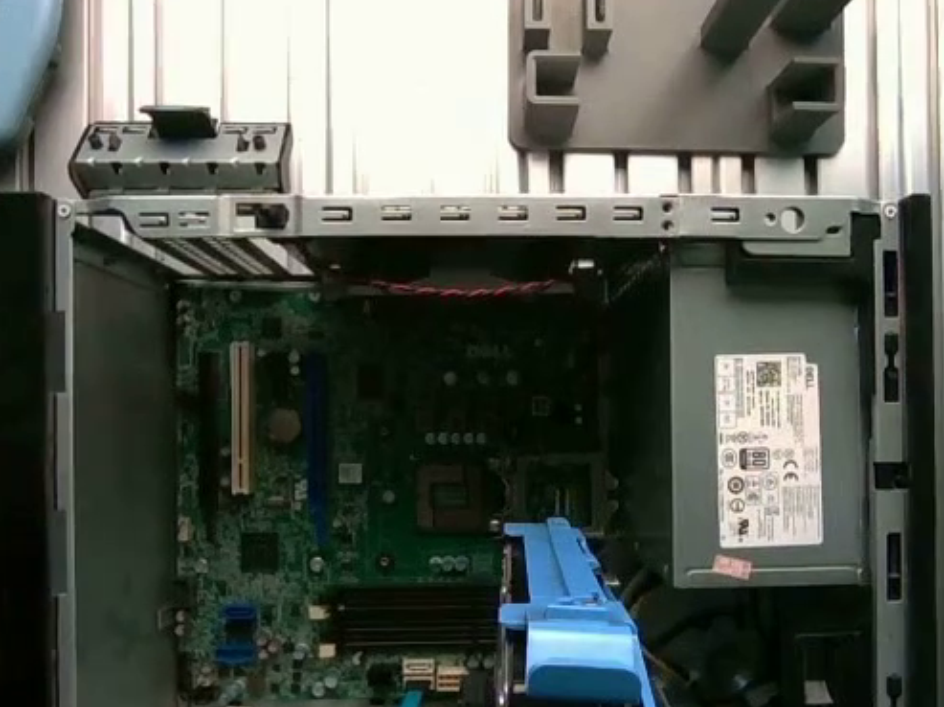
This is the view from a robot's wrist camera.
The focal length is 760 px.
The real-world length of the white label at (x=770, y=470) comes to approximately 0.077 m.
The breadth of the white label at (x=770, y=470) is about 0.042 m.
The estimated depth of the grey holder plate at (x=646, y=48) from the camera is 0.460 m.
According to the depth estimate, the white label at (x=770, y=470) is 0.306 m from the camera.
